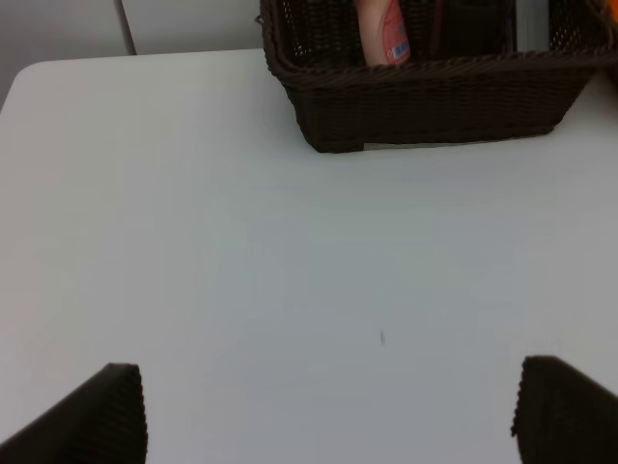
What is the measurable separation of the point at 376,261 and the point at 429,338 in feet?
0.251

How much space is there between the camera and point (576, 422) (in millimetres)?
98

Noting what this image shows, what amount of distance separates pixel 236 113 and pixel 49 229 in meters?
0.205

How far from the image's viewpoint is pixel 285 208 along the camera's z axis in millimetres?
499

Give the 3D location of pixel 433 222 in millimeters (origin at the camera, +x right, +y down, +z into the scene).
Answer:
(98, -10, 485)

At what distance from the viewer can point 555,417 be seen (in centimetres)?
10.5

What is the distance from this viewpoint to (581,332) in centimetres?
41.4

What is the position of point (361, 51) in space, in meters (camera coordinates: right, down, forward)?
(0.050, -0.193, 0.618)

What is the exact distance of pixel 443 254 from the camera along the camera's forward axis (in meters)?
0.463

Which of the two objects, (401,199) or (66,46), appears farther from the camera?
(66,46)

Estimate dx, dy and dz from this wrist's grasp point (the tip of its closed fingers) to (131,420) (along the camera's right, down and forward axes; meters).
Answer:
(-0.039, 0.006, -0.009)

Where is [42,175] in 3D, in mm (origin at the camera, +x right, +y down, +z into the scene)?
(-243, -54, 529)

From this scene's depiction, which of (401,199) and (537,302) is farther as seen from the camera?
(401,199)

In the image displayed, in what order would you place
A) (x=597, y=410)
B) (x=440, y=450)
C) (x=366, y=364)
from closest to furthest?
(x=597, y=410) → (x=440, y=450) → (x=366, y=364)

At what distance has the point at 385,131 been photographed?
20.50 inches

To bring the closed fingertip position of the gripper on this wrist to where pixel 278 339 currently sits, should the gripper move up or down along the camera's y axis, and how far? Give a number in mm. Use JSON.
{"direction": "down", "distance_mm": 44}

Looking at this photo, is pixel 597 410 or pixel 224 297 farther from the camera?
pixel 224 297

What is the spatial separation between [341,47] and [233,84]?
11.9 centimetres

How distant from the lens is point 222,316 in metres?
0.430

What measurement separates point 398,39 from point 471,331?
0.305 meters

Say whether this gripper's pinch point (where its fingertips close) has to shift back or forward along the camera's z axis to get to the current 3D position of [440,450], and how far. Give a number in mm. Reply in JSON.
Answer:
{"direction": "forward", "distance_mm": 240}

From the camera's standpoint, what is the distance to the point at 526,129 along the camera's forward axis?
0.534m

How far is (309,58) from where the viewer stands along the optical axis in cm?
60.9

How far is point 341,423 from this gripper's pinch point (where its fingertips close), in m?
0.269

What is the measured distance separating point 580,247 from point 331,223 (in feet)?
0.646

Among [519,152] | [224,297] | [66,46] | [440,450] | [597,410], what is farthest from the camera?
[66,46]

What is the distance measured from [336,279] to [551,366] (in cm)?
33.9
